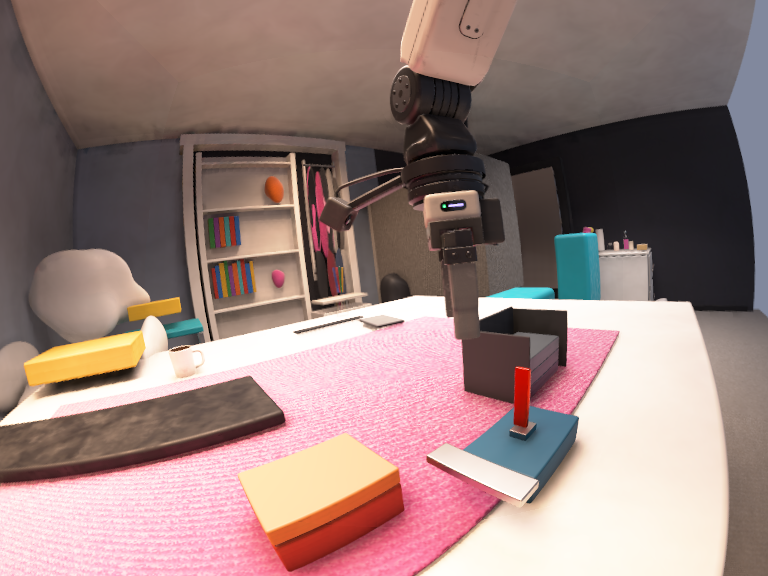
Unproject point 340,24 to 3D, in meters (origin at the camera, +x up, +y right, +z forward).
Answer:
(1.765, -0.291, 1.487)

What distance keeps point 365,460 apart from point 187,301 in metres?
3.118

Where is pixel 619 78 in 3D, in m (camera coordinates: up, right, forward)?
(2.128, 2.392, 1.899)

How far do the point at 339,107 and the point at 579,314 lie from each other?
290.3 cm

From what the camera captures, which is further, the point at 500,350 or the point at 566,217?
the point at 566,217

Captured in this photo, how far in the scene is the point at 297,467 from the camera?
0.876 ft

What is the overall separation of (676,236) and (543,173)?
2115 millimetres

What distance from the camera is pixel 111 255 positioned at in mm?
1366

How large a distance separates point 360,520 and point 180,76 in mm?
2741

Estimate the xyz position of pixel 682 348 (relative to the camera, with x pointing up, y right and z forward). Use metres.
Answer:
(-0.143, 0.706, 0.462)

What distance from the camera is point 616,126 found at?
295.4 centimetres

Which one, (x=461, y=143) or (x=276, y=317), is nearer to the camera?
(x=461, y=143)

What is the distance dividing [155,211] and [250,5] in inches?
86.90

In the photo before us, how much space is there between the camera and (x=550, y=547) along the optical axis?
0.576ft

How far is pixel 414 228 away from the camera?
323.3cm

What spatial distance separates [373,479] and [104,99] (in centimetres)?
302.0

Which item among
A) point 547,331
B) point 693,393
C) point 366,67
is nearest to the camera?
point 693,393

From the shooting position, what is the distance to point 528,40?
1647mm

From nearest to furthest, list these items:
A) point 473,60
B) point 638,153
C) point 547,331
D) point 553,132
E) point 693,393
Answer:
point 473,60 → point 693,393 → point 547,331 → point 638,153 → point 553,132

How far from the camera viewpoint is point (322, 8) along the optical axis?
1.298 metres

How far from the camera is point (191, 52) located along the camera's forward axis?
1352mm

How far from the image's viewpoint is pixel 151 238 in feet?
7.926
